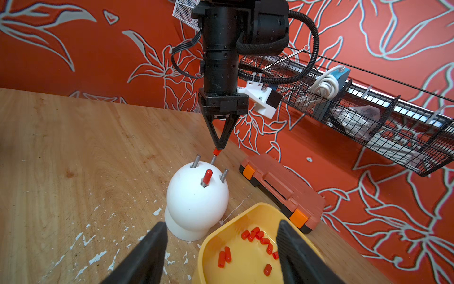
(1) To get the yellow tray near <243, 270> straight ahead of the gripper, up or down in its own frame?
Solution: down
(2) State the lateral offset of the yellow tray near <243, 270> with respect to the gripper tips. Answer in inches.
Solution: right by 1.5 in
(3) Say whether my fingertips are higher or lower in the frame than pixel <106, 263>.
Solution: higher
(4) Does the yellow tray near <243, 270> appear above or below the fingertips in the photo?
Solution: below
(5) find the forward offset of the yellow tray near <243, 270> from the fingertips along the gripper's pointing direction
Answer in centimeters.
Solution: 9.7 cm
